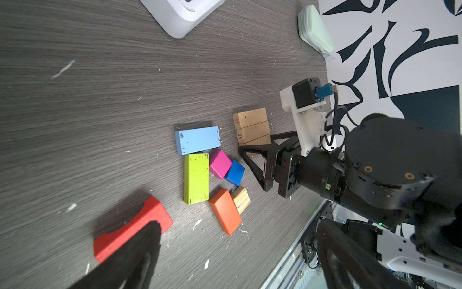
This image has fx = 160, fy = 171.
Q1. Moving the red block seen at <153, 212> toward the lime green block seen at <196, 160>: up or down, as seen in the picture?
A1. up

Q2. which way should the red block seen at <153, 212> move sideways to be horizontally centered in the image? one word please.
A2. right

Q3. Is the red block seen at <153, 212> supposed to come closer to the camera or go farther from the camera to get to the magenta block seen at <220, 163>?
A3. farther

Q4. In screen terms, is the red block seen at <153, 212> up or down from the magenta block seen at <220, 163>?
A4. down

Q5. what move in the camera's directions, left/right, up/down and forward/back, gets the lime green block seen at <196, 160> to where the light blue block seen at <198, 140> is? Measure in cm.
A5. right by 0.2 centimeters, up by 2.6 centimeters, forward by 0.3 centimeters

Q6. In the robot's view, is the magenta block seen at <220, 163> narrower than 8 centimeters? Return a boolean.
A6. true

